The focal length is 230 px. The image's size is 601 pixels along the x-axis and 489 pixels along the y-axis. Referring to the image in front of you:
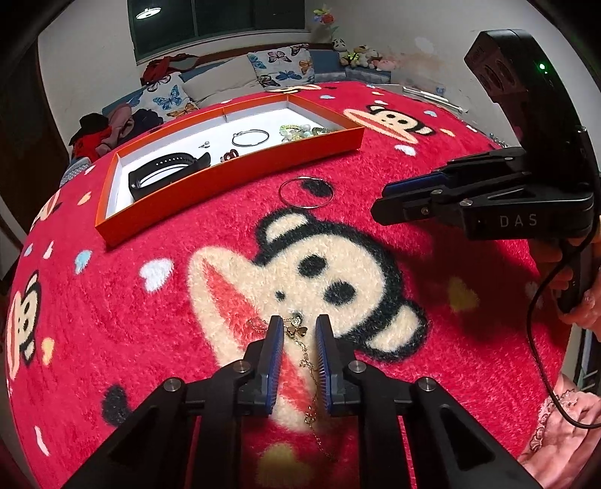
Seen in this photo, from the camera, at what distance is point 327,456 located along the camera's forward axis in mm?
100

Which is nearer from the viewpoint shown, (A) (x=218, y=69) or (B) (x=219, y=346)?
(B) (x=219, y=346)

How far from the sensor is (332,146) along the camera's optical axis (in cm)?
26.3

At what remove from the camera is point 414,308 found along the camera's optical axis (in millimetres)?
155

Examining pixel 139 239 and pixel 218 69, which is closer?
pixel 139 239

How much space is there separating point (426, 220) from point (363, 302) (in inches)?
4.68

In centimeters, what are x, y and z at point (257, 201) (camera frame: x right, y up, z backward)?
(-4.3, 5.9, -22.4)

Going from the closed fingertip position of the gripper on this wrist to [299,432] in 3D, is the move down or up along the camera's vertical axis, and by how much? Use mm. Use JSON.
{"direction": "down", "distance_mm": 68}

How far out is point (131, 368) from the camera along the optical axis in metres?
0.126

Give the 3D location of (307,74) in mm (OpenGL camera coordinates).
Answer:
(69, 1928, -1824)

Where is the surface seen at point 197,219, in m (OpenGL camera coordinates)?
(-0.103, 0.041, -0.213)

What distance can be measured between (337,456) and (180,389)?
0.336 feet

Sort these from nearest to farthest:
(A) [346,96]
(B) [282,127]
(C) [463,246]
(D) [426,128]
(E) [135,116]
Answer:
(C) [463,246]
(B) [282,127]
(D) [426,128]
(A) [346,96]
(E) [135,116]

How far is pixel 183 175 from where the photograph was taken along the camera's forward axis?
0.768 feet

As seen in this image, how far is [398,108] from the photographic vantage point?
1.422 feet

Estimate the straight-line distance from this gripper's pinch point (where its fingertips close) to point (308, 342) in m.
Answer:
0.024

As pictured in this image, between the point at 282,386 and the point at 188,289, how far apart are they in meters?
0.104

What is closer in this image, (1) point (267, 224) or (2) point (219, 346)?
(2) point (219, 346)

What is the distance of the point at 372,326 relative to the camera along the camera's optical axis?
5.88 inches

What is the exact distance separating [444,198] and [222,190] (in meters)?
0.212

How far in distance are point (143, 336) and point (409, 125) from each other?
0.525 m

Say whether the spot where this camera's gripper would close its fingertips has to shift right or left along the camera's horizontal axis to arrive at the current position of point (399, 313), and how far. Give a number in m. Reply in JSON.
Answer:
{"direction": "right", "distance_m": 0.071}

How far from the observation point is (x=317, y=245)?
19.1 centimetres

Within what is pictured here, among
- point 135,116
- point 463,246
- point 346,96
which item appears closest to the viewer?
point 463,246

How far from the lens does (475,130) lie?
1.350 ft

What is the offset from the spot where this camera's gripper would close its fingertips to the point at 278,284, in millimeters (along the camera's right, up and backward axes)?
(-16, 17, -40)

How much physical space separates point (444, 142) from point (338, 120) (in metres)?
0.218
